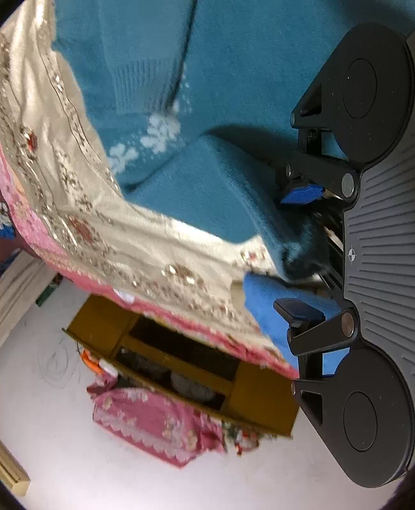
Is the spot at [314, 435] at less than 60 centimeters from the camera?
no
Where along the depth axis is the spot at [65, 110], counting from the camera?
26.6 centimeters
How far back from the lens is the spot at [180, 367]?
105.7 centimeters
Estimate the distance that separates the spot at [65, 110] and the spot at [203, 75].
25.5 centimeters
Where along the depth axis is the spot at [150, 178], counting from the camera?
25.2 centimeters
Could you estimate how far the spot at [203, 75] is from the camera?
17.2 centimeters
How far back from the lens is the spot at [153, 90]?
19.8 centimeters
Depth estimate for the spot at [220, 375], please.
107.7 centimeters
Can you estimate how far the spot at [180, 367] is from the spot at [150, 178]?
103.0 centimeters
